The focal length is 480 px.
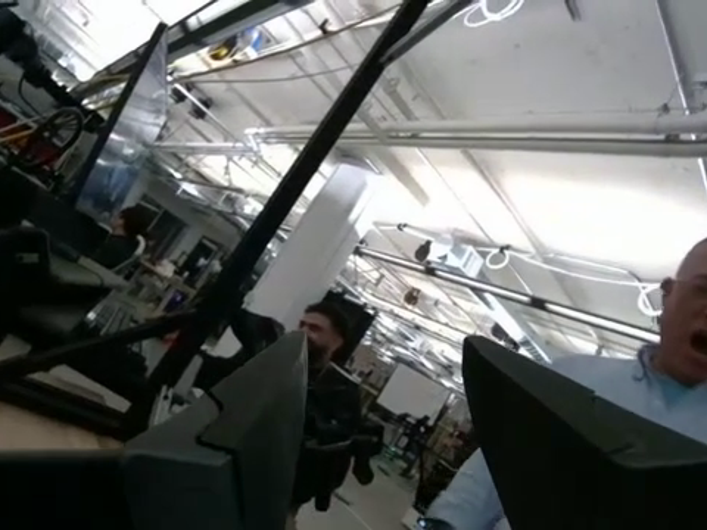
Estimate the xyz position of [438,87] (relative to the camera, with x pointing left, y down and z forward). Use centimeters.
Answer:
(-54.8, -115.1, 311.2)

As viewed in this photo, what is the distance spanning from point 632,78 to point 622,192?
0.85m

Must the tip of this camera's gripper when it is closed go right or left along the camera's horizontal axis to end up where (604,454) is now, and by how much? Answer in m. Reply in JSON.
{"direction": "right", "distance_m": 0.023}

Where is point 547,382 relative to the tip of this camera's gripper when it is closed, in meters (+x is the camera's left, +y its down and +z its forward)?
(-0.025, -0.001, -0.030)

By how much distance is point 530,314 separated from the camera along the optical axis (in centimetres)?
467.2

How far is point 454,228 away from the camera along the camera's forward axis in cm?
438.7

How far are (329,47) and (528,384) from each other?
131.88 inches

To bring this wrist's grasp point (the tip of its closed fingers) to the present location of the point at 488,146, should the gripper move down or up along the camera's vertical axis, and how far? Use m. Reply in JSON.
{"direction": "up", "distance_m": 0.715}

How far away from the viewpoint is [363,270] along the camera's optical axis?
16.804 feet

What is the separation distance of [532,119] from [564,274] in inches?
79.18

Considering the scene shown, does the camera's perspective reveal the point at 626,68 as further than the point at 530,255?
No

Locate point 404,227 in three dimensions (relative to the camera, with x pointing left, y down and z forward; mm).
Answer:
(-508, -377, 4828)

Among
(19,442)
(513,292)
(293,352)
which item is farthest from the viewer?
(513,292)

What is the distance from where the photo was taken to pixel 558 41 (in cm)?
243.7

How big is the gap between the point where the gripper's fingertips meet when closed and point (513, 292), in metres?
4.73

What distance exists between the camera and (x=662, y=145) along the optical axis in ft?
6.83

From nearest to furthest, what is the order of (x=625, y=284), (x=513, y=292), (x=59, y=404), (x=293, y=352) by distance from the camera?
(x=293, y=352)
(x=59, y=404)
(x=625, y=284)
(x=513, y=292)

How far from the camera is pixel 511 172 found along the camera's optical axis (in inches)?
134.11

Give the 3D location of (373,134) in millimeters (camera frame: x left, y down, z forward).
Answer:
(-141, -941, 3461)

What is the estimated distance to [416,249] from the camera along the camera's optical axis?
4961 mm

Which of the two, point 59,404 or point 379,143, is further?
point 379,143

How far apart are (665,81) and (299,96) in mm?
2397

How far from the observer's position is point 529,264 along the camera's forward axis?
14.129ft

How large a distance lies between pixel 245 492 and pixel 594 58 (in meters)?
2.86

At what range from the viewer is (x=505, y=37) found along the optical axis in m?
2.58

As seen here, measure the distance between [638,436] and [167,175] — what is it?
190.51 inches
